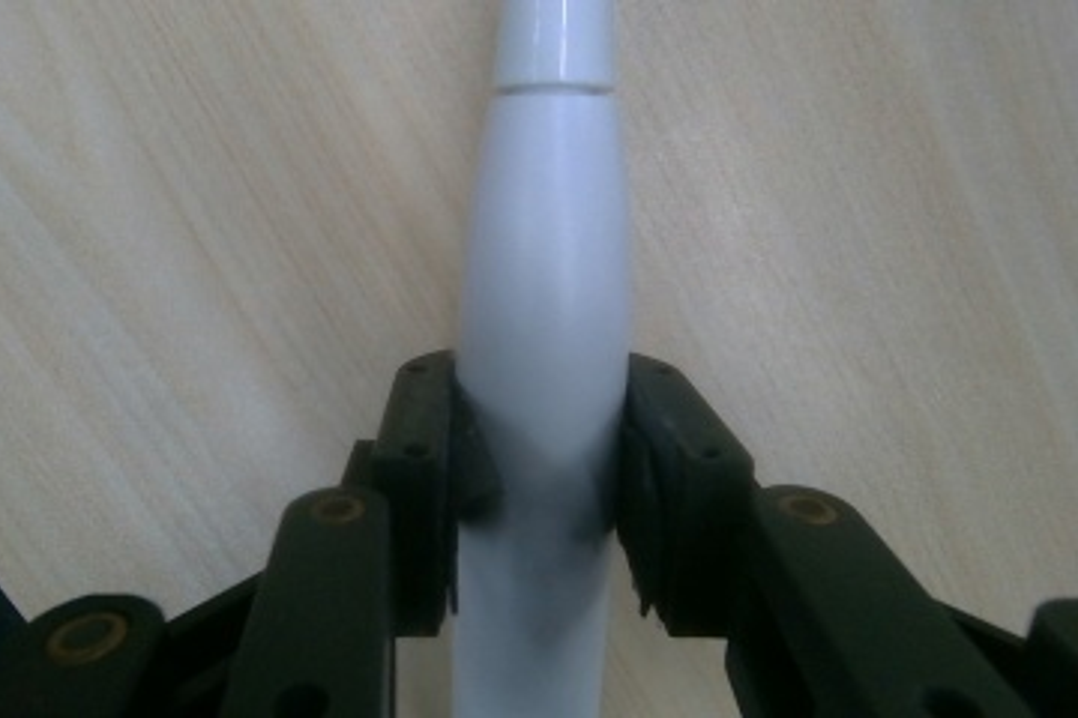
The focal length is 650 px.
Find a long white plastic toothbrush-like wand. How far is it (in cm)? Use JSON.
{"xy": [546, 321], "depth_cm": 8.4}
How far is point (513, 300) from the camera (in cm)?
8.5
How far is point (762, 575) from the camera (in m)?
0.065
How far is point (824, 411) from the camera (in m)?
0.126
